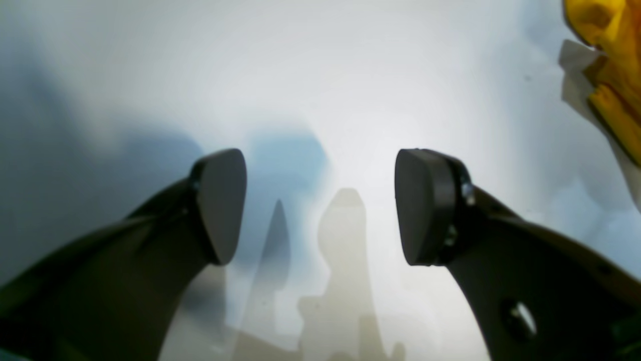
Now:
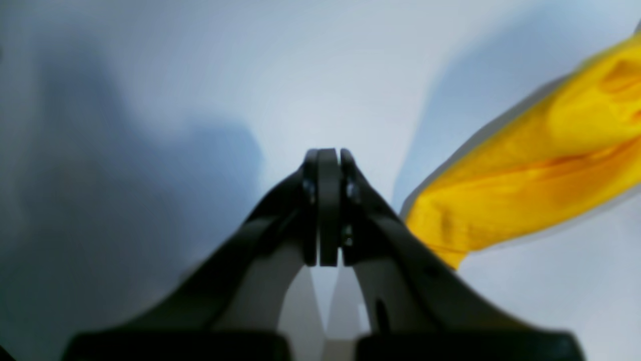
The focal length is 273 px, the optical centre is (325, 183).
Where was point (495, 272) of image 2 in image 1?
[302, 118]
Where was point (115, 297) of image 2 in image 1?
out of view
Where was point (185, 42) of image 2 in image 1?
out of view
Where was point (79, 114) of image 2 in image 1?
out of view
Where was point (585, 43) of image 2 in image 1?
out of view
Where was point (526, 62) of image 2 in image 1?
out of view
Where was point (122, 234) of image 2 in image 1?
out of view
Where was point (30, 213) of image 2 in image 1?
out of view
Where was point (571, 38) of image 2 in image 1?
out of view
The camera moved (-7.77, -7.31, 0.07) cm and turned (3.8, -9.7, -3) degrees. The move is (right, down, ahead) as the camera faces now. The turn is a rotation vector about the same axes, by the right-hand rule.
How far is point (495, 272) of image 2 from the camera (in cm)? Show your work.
Same point in image 1: (302, 118)
Lens distortion: small
Without the rotation = (302, 118) rotated by (-3.8, 9.7, 3) degrees = (351, 137)
Disparity in x = 351 - 495 = -144 px
Pixels from centre = 351 - 325 = 26 px
Depth = (focal length * move right - pixels from centre * move ahead) / disparity = (273 * (-7.77) - 26 * 0.07) / (-144) = (-2121.21 - 1.82) / (-144) = -2123.03 / (-144) = 14.7 cm
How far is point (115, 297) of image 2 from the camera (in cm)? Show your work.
Same point in image 1: out of view, so can't triangulate
Depth by eye ≈ 18.1 cm
